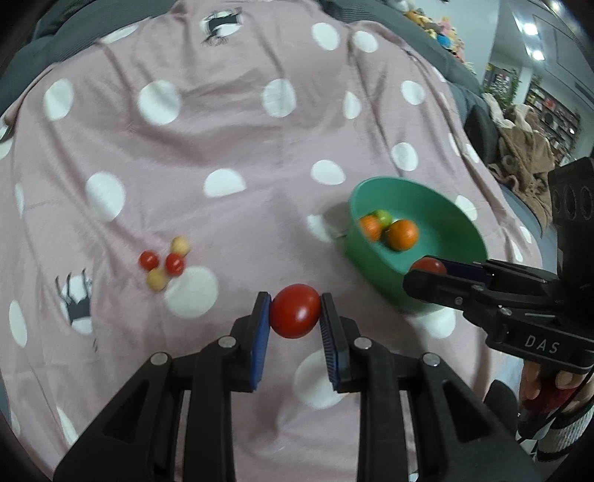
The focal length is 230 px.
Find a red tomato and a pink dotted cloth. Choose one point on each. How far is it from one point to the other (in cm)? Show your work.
Red tomato: pixel (295, 312), depth ~ 10.6 cm
Pink dotted cloth: pixel (223, 148), depth ~ 33.4 cm
Offset in the image plane ~ 22.1 cm
Depth offset = 33.4 - 10.6 = 22.8 cm
Distance = sqrt(offset in the image plane**2 + depth offset**2) = sqrt(22.1**2 + 22.8**2) = 31.8 cm
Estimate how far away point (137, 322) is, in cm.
20.4
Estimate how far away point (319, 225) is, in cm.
29.1
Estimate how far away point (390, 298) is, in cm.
22.0
